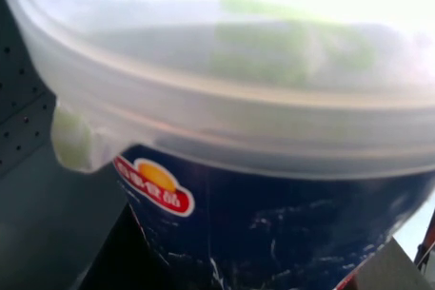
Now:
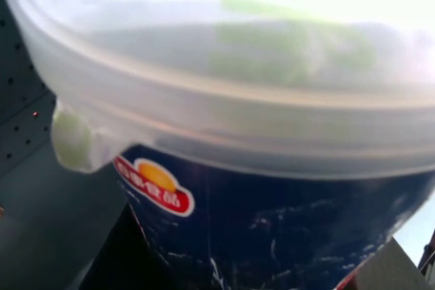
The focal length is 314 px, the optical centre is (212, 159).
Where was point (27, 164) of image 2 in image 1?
[17, 171]
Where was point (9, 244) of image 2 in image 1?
[0, 254]
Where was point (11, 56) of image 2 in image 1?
[0, 61]
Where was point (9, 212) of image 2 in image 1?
[0, 220]
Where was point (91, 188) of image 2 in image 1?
[84, 194]
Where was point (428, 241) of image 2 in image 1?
[422, 241]
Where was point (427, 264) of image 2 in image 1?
[421, 264]
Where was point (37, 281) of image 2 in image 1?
out of view
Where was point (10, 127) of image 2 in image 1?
[0, 133]
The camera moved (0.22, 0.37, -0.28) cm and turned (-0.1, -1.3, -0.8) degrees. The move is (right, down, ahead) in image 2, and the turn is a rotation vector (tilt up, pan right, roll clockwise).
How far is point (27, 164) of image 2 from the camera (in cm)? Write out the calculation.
Same point in image 1: (17, 171)
Lens distortion: small
With the camera's turn undone = (17, 171) rotated by (0.1, 1.3, 0.8) degrees = (27, 168)
Disparity in y = 168 - 164 = 4 px, too small to triangulate
Depth by eye ≈ 35.7 cm
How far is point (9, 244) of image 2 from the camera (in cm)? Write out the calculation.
Same point in image 1: (0, 254)
Lens distortion: small
With the camera's turn undone = (0, 254) rotated by (0.1, 1.3, 0.8) degrees = (9, 249)
Disparity in y = 249 - 244 = 5 px, too small to triangulate
Depth by eye ≈ 30.1 cm
